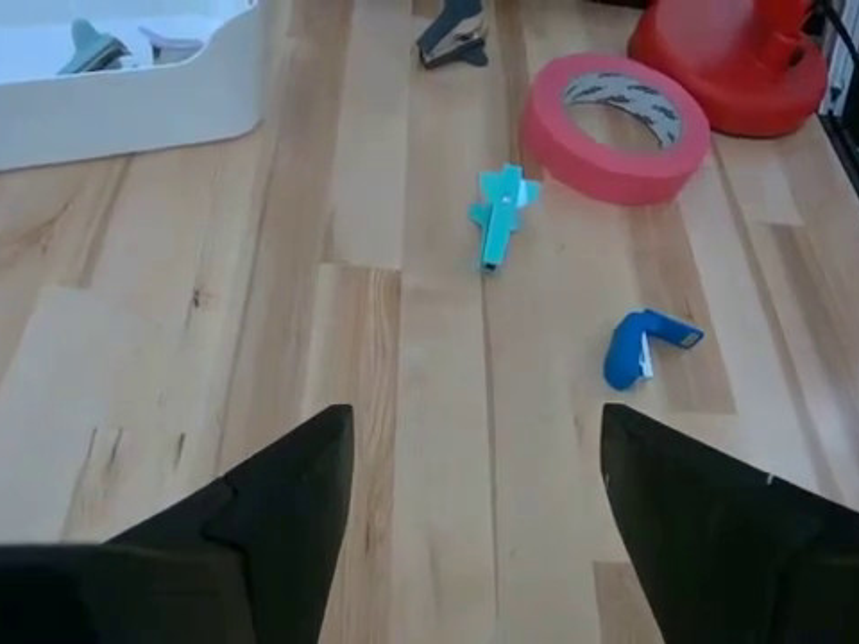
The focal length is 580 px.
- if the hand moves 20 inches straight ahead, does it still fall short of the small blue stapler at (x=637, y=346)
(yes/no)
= no
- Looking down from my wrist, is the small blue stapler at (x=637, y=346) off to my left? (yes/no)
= no
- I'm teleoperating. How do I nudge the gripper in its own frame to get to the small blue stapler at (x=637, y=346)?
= right by 3.7 inches, down by 2.1 inches and forward by 6.9 inches
